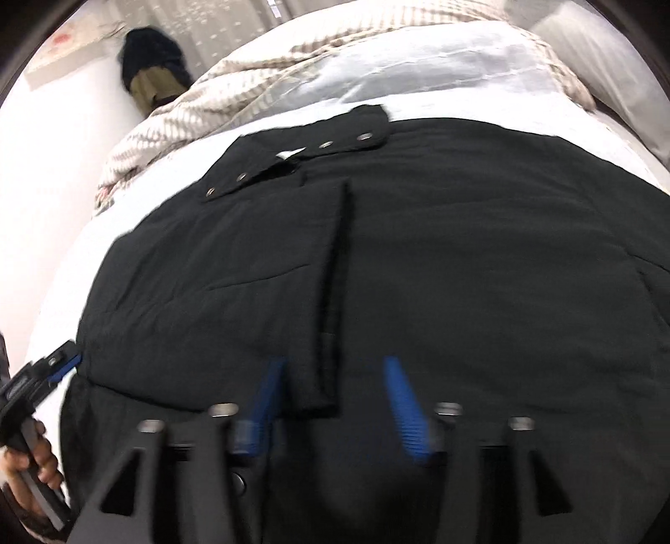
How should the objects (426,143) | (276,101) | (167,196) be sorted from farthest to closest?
(276,101) > (167,196) > (426,143)

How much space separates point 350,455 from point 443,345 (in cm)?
6.5

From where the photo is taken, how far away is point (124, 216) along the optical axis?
1.402 ft

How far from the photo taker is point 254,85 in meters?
0.453

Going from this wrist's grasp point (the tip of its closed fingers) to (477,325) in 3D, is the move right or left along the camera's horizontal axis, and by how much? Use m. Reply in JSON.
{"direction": "right", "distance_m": 0.066}

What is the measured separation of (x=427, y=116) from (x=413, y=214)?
241mm

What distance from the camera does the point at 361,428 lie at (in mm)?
99

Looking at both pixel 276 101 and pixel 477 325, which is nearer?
pixel 477 325

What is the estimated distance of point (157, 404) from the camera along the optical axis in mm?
124

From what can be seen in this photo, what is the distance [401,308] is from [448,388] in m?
0.048

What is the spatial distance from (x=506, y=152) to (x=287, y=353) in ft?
0.783

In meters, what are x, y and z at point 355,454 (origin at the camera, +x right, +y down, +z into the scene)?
(0.007, 0.067, 0.092)

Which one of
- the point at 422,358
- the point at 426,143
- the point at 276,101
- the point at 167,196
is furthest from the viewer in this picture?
the point at 276,101

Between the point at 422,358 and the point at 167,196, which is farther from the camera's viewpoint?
the point at 167,196

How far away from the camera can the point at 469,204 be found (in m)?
0.155

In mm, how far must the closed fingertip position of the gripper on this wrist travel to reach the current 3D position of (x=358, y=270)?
55

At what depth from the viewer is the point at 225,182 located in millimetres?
271

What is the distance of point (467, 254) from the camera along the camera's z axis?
136 mm

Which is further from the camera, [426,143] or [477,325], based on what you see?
[426,143]

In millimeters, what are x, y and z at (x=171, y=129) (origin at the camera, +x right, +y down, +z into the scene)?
(-514, -502, 562)

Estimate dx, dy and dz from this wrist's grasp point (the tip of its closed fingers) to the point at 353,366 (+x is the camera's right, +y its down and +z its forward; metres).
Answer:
(0.006, -0.001, -0.010)

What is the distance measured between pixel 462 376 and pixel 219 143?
24.63 inches

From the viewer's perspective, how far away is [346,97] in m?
0.429

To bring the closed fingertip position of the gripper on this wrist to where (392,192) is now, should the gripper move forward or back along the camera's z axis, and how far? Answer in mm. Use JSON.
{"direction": "forward", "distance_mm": 55}

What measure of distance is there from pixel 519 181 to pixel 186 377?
0.262 m

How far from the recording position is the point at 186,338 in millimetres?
139

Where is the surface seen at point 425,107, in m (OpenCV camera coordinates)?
(0.137, -0.289, 0.316)
